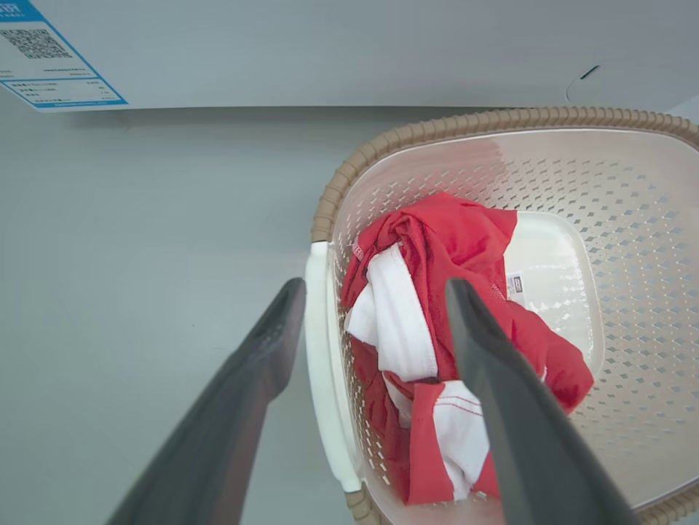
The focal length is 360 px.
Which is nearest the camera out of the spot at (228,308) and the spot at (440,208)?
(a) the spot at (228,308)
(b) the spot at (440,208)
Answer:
(b) the spot at (440,208)
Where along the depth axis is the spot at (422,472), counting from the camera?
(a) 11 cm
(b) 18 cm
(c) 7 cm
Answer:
(b) 18 cm
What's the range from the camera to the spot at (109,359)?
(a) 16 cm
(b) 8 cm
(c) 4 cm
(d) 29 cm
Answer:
(d) 29 cm
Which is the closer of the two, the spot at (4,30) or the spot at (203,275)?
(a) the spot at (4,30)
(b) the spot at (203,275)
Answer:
(a) the spot at (4,30)
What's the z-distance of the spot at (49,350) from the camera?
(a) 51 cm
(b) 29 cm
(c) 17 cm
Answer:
(b) 29 cm
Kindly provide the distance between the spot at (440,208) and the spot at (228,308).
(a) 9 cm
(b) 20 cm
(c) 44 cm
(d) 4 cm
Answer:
(b) 20 cm
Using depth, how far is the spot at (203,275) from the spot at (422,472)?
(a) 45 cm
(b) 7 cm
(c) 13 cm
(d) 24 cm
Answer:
(d) 24 cm
